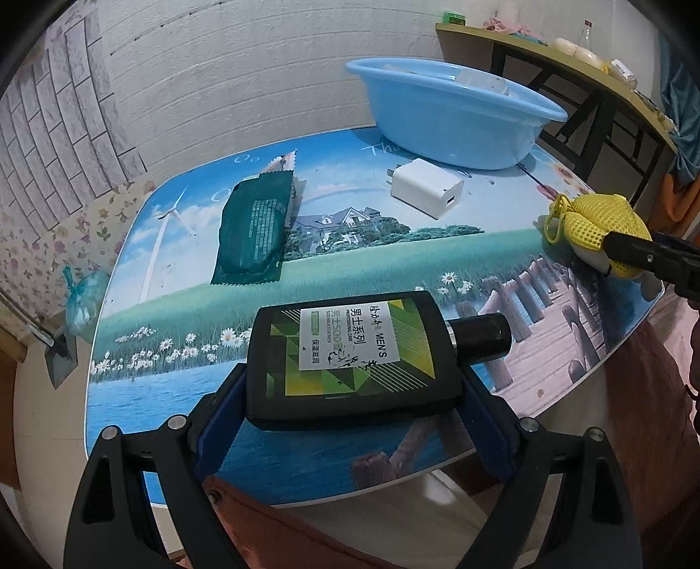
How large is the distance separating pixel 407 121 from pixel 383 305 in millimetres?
195

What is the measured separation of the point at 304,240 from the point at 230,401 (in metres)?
0.124

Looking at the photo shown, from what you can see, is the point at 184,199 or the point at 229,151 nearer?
the point at 184,199

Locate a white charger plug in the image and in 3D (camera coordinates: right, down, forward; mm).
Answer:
[427, 188], at (54, -75, 177)

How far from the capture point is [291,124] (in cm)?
63.1

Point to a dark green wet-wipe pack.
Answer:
(252,227)

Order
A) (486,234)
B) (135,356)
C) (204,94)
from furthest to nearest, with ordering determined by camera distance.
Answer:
(204,94), (486,234), (135,356)

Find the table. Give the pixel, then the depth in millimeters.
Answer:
[372, 262], 169 millimeters

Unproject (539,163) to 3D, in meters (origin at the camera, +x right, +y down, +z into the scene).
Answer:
(0.259, -0.179, 0.272)

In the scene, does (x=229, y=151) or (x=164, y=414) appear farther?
(x=229, y=151)

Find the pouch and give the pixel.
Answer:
[600, 227]

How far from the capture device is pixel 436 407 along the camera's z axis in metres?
0.097

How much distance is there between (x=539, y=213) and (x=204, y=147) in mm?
776

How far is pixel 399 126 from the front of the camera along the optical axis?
0.741 ft

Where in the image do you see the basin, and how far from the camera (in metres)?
(451, 118), 0.183 metres

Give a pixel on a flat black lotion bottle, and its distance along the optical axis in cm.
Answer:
[350, 359], 10.5 cm

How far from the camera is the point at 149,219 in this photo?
0.225m

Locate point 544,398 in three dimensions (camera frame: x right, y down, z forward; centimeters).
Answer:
(10.4, 5.7, 11.0)

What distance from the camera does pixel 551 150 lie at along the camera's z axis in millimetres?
513

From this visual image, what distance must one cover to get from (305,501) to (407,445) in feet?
0.176

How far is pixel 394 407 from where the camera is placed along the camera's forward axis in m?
0.093

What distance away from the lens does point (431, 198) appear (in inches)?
7.03

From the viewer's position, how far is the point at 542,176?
250 millimetres
